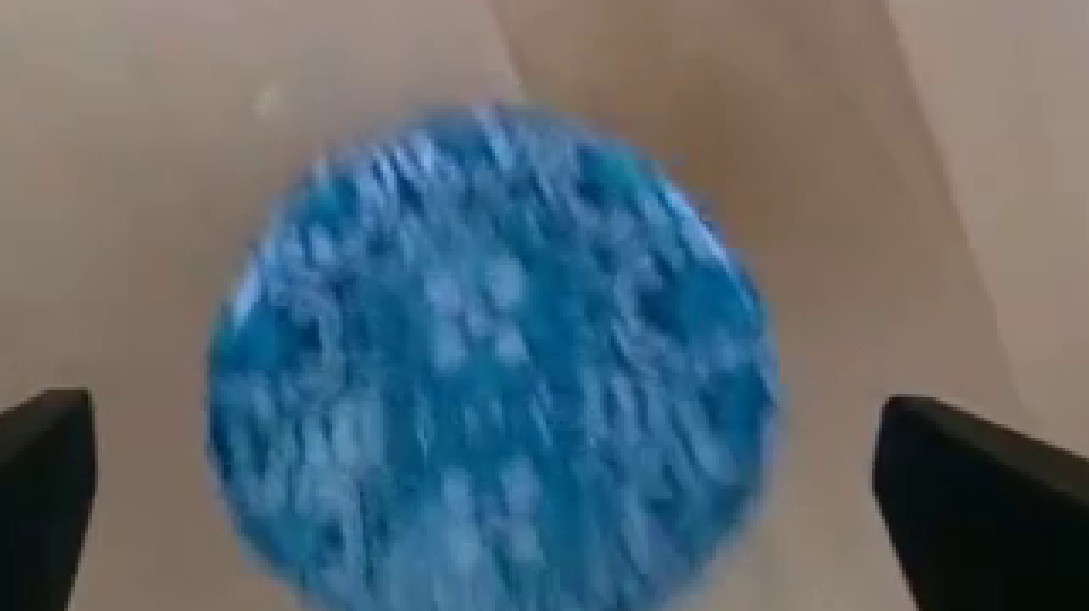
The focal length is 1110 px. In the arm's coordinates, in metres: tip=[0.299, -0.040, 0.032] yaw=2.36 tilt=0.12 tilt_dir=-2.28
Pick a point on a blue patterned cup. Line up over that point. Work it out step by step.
Blue patterned cup: pixel (493, 381)
Going straight down, the gripper lands at: (497, 420)
Offset right in the image ≈ -0.001 m
Offset up in the image ≈ 0.004 m
Image right, in the arm's axes = (cos(yaw), sin(yaw)) = (cos(2.36), sin(2.36)) = (-0.710, 0.704)
Image up, in the arm's axes = (-sin(yaw), cos(yaw)) = (-0.704, -0.710)
Move = offset right * image right + offset up * image up = -0.001 * (-0.710, 0.704) + 0.004 * (-0.704, -0.710) = (-0.002, -0.004) m
Goal = tip + move = (0.299, -0.040) + (-0.002, -0.004) = (0.297, -0.044) m
Distance to move = sqrt((-0.002)^2 + (-0.004)^2) = 0.004 m
Lined up before the move (within 0.02 m)? 0.004 < 0.02, so yes
